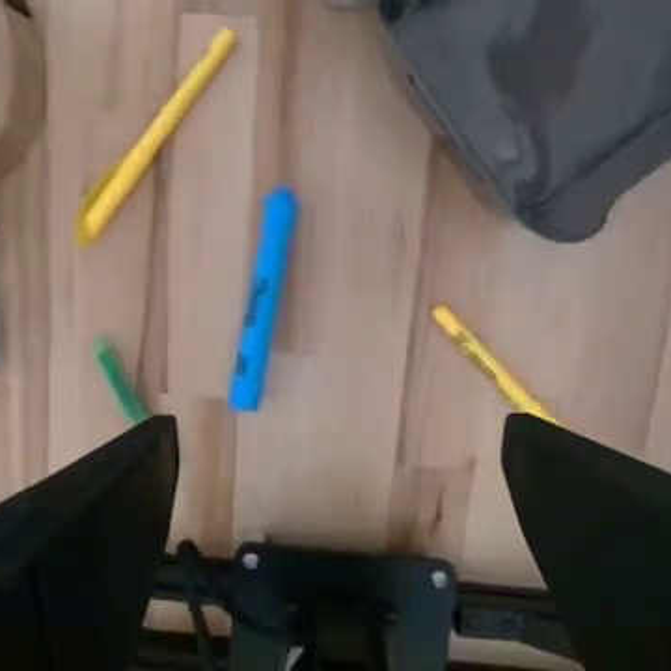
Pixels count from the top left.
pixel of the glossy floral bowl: glossy floral bowl not visible
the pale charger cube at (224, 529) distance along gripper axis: no pale charger cube visible
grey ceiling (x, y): not found
